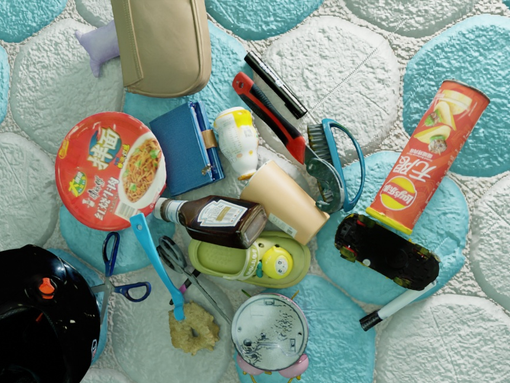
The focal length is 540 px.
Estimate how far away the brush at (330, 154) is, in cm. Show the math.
Opposite edges: (327, 118), (348, 212)
True span across the line of sight ≈ 14.2 cm
Apparent span = √((348 − 327)² + (212 − 118)²) = 96 px
Depth = focal length × true span / apparent span = 540 × 14.2 / 96 = 79.9 cm
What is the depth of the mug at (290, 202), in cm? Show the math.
Opposite edges: (252, 175), (319, 230)
True span across the line of sight ≈ 13.0 cm
Apparent span = √((319 − 252)² + (230 − 175)²) = 87 px
Depth = focal length × true span / apparent span = 540 × 13.0 / 87 = 80.7 cm
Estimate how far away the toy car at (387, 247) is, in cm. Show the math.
Opposite edges: (337, 228), (436, 278)
True span across the line of sight ≈ 16.4 cm
Apparent span = √((436 − 337)² + (278 − 228)²) = 111 px
Depth = focal length × true span / apparent span = 540 × 16.4 / 111 = 79.8 cm
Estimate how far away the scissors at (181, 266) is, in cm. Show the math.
Opposite edges: (159, 240), (229, 325)
True span across the line of sight ≈ 17.5 cm
Apparent span = √((229 − 159)² + (325 − 240)²) = 110 px
Depth = focal length × true span / apparent span = 540 × 17.5 / 110 = 85.9 cm
